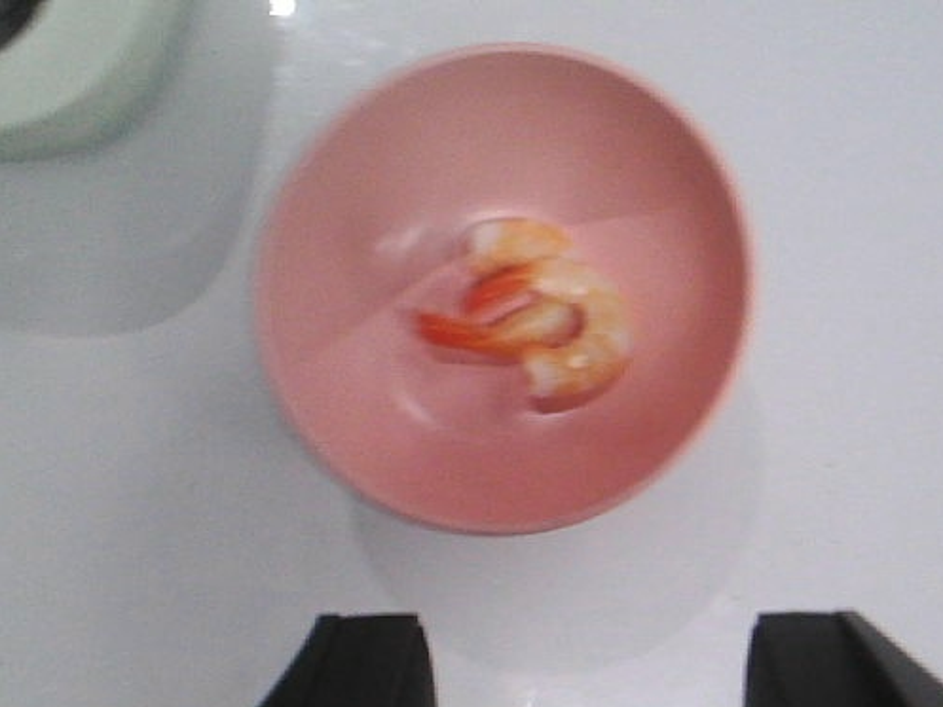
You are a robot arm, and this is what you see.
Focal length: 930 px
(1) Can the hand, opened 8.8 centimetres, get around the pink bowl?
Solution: no
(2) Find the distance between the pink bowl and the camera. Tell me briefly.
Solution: 28.5 centimetres, roughly.
